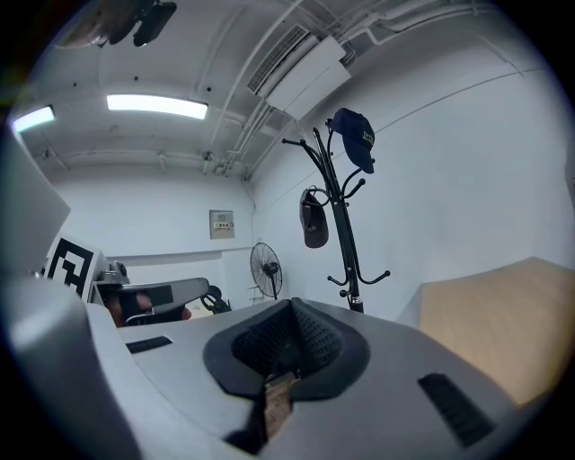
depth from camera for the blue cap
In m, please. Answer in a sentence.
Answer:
The blue cap sits 0.36 m from the camera.
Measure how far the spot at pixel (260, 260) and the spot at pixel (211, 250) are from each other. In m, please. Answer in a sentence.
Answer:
The distance separating the spot at pixel (260, 260) and the spot at pixel (211, 250) is roughly 0.98 m.
